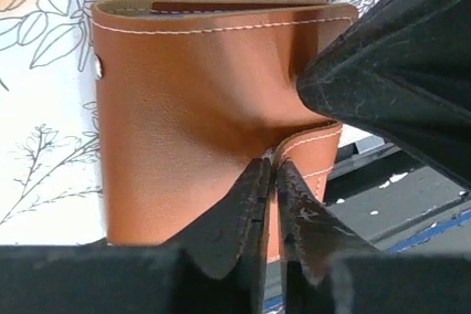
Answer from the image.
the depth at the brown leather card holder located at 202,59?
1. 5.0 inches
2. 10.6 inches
1
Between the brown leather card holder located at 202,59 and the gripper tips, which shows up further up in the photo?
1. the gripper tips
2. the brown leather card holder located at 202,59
2
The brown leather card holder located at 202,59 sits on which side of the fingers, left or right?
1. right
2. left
2
